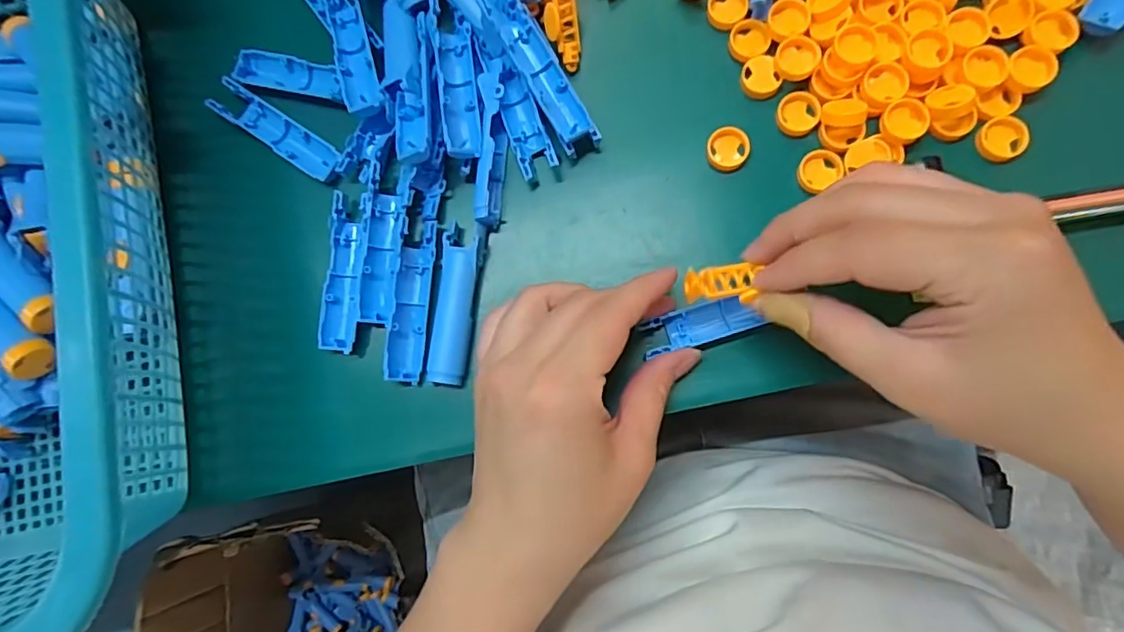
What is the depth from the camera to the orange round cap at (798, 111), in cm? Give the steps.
Edge pixels: (798, 91), (798, 137)
True size across the line of sight ≈ 2.2 cm
Size in pixels = 137 - 91 = 46 px
Focal length ≈ 570 px
Distance = focal length · true size / size in pixels = 570 · 2.2 / 46 = 27.3 cm
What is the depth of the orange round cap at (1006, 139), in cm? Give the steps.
Edge pixels: (974, 139), (1030, 139)
True size across the line of sight ≈ 2.6 cm
Size in pixels = 1030 - 974 = 56 px
Distance = focal length · true size / size in pixels = 570 · 2.6 / 56 = 26.5 cm
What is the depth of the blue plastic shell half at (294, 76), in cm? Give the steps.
Edge pixels: (235, 64), (341, 84)
True size across the line of sight ≈ 5.6 cm
Size in pixels = √((341 - 235)² + (84 - 64)²) = 108 px
Distance = focal length · true size / size in pixels = 570 · 5.6 / 108 = 29.6 cm
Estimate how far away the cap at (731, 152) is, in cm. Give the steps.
Edge pixels: (727, 125), (727, 172)
True size across the line of sight ≈ 2.3 cm
Size in pixels = 172 - 125 = 47 px
Distance = focal length · true size / size in pixels = 570 · 2.3 / 47 = 27.9 cm
